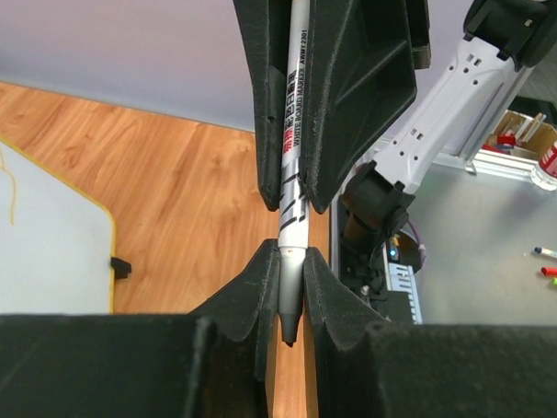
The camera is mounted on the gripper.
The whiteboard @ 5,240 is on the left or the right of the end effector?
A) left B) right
A

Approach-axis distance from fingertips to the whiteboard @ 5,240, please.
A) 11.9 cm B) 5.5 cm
A

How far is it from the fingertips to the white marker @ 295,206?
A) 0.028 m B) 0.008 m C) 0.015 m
A

